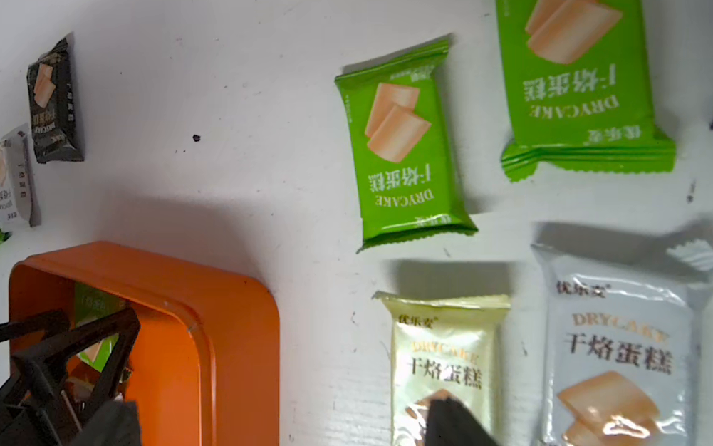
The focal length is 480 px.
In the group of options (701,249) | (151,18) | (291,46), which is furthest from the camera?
(151,18)

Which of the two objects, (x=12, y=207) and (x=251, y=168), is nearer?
(x=251, y=168)

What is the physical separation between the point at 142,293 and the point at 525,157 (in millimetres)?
186

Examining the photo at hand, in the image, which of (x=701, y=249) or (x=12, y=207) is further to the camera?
(x=12, y=207)

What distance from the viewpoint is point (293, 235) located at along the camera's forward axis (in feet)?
0.85

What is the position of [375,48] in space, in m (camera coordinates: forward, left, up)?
(0.225, -0.008, 0.078)

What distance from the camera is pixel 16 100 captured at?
37.1cm

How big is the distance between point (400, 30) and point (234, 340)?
0.16 m

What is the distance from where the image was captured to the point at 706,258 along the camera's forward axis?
0.587 feet

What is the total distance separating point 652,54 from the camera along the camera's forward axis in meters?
0.18

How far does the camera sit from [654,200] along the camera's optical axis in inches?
7.49

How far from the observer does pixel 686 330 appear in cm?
18.0

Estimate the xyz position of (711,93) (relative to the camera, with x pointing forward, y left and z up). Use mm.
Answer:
(178, -115, 42)

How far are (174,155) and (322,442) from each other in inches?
6.95

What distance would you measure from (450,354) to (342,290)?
6.0 centimetres

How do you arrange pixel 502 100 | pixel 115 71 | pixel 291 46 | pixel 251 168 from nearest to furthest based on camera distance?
pixel 502 100 < pixel 291 46 < pixel 251 168 < pixel 115 71

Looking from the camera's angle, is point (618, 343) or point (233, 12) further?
point (233, 12)

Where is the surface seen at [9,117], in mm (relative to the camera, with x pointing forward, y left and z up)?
(380, 314, 86)

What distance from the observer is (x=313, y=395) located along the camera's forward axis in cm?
26.8

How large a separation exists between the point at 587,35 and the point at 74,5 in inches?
13.44

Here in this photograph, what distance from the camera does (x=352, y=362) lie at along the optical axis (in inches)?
10.01

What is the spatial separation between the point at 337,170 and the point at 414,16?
0.08 m

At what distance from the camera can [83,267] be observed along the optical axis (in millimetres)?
268
